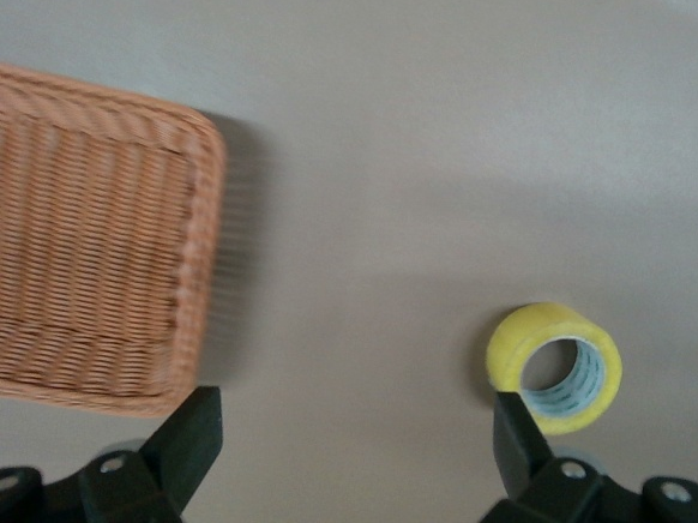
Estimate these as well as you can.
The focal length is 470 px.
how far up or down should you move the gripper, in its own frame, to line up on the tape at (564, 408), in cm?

Down by 12 cm

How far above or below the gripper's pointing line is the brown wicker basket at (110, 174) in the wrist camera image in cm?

Up by 10 cm

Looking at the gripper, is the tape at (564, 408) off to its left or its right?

Right

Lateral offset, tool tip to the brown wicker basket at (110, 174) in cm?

Left by 22 cm

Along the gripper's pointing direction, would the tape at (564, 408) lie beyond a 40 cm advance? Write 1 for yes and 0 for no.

0

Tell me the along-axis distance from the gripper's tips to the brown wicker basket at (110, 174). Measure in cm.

23 cm

